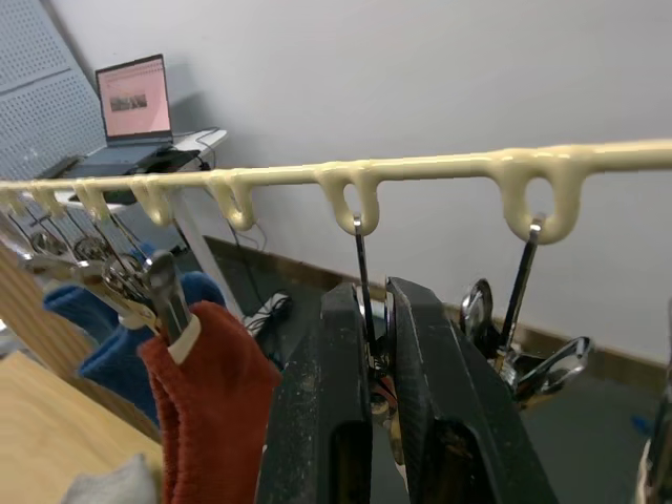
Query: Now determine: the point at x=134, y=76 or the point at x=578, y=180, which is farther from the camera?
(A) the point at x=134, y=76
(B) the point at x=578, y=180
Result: A
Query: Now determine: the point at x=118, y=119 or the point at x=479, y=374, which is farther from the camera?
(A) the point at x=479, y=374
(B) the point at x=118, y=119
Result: B
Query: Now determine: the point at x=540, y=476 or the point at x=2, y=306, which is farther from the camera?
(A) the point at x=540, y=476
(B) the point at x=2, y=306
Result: B
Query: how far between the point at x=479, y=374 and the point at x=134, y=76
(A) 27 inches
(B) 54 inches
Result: B
